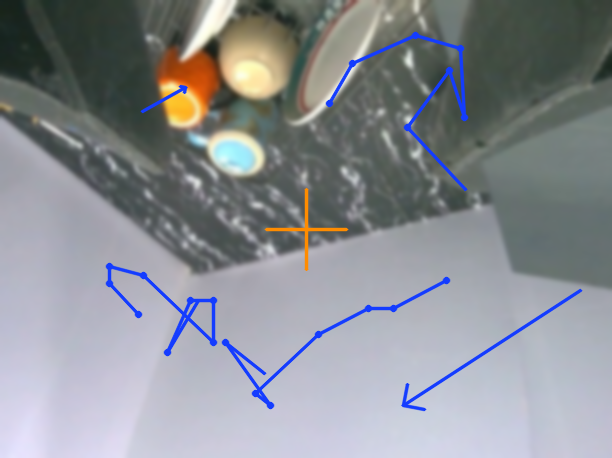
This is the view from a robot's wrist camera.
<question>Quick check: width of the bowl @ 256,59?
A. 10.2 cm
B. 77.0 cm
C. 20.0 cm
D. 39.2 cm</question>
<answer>A. 10.2 cm</answer>
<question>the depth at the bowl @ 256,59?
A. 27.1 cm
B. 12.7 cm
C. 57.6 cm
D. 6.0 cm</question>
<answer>C. 57.6 cm</answer>
